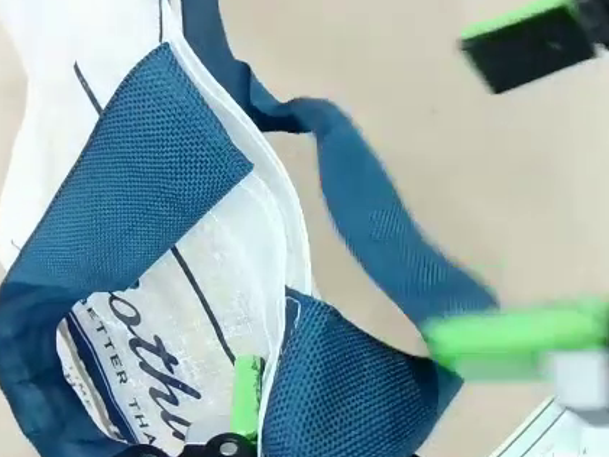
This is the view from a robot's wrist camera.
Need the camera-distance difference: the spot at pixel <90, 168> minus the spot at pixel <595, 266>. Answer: About -37.1 cm.
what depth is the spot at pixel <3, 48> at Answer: About 36.2 cm.
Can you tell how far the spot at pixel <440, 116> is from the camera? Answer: About 46.5 cm.
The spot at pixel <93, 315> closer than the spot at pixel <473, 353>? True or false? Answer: False.
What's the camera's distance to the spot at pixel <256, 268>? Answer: About 13.3 cm.
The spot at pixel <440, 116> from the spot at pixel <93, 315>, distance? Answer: About 37.0 cm.
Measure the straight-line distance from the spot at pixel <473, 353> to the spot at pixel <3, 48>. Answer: About 42.6 cm.
